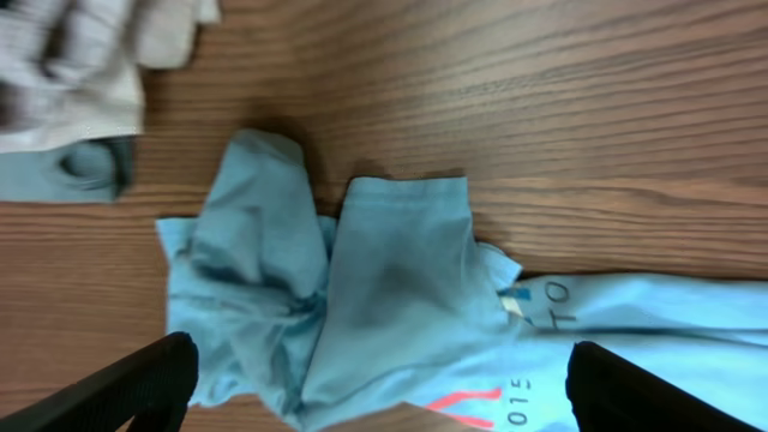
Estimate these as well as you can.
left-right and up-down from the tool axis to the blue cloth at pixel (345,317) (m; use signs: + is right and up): (-0.02, -0.07)
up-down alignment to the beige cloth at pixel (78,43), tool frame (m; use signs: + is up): 0.07
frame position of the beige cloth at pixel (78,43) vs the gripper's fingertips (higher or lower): higher
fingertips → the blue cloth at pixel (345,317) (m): 0.12
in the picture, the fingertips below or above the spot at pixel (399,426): above
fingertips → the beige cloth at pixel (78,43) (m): 0.17
